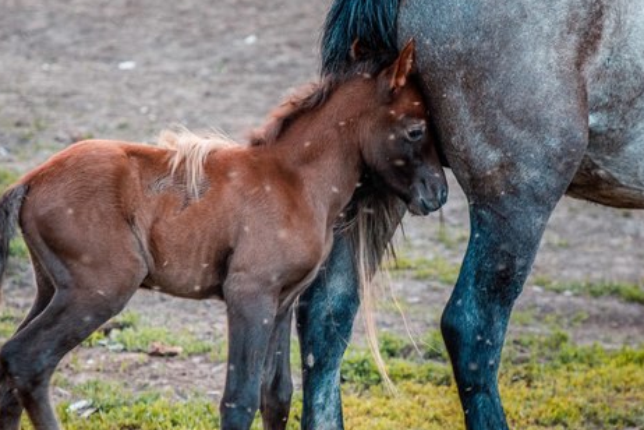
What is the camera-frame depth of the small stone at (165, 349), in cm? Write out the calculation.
Opposite edges: (147, 349), (183, 352)
Real size parallel to the image plane ≈ 22.4 cm
Size in pixels = √((183 - 147)² + (352 - 349)²) = 36 px
Focal length ≈ 2190 px
Depth = focal length × real size / size in pixels = 2190 × 22.4 / 36 = 1362.7 cm
